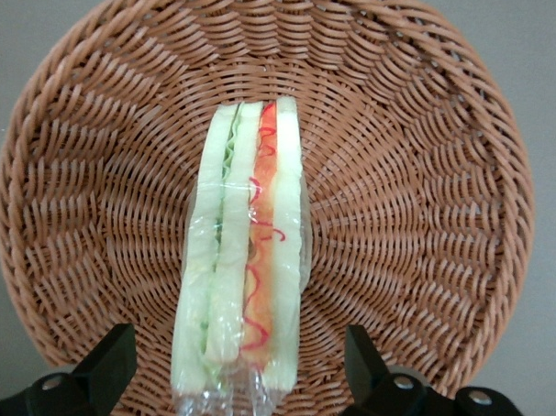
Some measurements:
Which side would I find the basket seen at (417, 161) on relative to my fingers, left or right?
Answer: Pretty sure it's right.
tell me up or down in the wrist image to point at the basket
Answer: Up.
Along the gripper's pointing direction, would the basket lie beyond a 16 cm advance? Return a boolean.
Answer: false
